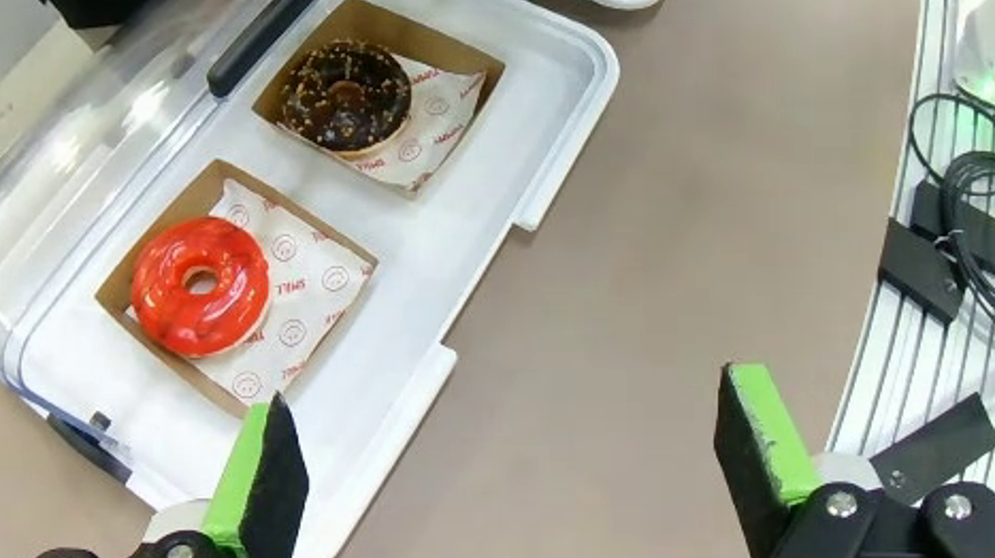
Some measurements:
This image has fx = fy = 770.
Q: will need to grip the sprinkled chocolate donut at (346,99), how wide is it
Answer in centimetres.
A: Roughly 9 cm.
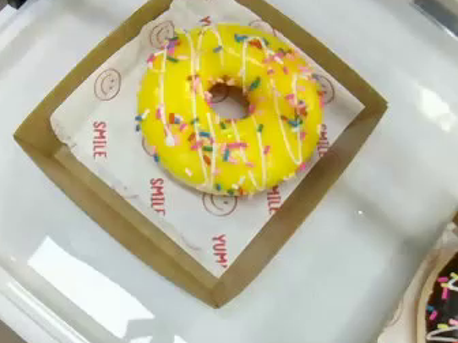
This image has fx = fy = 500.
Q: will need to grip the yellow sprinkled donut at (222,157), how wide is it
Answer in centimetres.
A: Roughly 9 cm.
